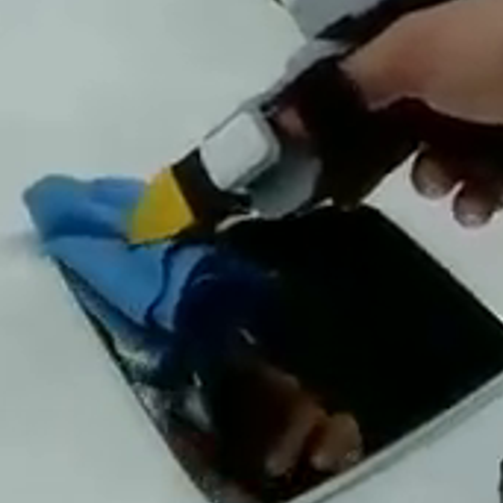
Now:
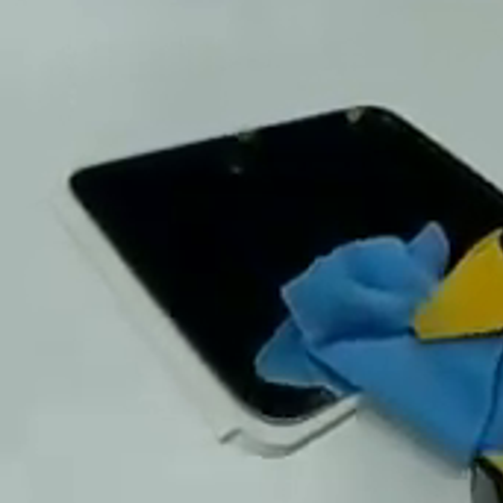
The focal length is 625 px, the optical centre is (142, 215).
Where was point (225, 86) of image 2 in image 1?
hidden
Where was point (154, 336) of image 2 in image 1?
[130, 416]
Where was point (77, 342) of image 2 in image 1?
[56, 415]
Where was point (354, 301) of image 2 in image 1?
moved
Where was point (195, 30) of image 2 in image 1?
[195, 104]
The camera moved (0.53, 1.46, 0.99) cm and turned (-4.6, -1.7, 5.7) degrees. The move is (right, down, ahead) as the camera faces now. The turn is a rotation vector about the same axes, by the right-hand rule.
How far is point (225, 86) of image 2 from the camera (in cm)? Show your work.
In image 1: hidden, so can't triangulate
Estimated depth ≈ 46.1 cm
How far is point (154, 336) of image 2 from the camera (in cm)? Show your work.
In image 1: (130, 416)
Lens distortion: too large to triangulate
Estimated depth ≈ 24.8 cm
